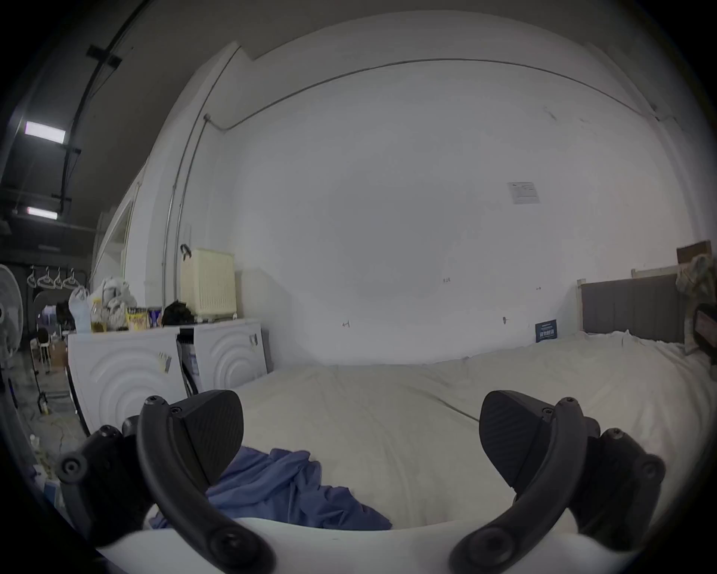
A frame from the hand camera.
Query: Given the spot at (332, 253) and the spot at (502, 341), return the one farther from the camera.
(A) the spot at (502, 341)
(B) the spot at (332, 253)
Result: (B) the spot at (332, 253)
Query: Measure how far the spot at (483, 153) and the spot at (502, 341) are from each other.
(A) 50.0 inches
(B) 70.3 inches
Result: (A) 50.0 inches
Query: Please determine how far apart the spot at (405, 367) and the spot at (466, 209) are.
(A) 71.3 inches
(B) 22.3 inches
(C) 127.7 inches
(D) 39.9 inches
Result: (D) 39.9 inches
